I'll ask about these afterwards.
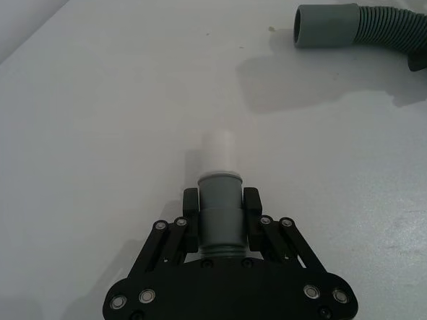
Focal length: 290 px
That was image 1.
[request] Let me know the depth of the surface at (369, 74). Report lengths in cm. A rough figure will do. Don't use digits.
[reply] twenty-one centimetres
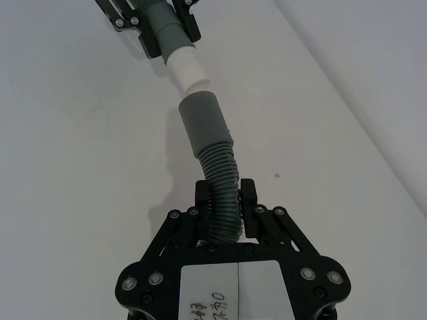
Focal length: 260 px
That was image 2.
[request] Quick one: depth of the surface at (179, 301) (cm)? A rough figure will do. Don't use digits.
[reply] nine centimetres
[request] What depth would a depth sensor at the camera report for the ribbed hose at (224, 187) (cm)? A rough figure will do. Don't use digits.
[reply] sixteen centimetres
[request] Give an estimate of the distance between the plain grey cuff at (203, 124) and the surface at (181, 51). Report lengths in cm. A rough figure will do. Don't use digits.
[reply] five centimetres
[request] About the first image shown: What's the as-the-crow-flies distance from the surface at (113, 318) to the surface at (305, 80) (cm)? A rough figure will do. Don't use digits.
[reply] nineteen centimetres
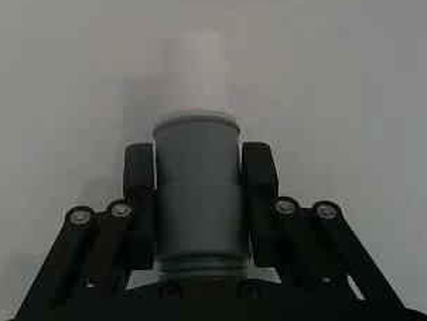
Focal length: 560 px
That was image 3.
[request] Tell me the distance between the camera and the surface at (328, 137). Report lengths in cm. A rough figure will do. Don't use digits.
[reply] eighteen centimetres
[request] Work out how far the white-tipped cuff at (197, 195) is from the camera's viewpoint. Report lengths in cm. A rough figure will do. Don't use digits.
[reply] fifteen centimetres
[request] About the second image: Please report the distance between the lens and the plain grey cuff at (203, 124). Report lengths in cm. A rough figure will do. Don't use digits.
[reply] seventeen centimetres
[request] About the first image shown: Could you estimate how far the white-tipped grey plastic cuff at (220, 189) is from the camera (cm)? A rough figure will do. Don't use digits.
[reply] fifteen centimetres
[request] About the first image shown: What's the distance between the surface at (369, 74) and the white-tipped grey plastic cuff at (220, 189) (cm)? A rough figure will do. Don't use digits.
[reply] fifteen centimetres
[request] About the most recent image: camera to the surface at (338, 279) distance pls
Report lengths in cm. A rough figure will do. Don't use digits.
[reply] thirteen centimetres
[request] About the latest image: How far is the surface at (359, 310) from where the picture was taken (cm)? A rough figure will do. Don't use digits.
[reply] eleven centimetres
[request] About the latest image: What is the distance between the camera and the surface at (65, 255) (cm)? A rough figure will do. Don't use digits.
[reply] thirteen centimetres
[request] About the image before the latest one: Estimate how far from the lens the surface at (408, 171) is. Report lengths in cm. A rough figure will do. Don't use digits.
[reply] twenty-seven centimetres
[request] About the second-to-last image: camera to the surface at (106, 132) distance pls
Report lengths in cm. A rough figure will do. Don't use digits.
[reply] nineteen centimetres
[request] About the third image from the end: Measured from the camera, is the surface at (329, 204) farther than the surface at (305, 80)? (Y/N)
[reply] N
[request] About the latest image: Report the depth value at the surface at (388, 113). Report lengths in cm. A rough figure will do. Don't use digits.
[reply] eighteen centimetres
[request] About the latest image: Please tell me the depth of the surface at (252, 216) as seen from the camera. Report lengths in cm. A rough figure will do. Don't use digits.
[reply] fifteen centimetres
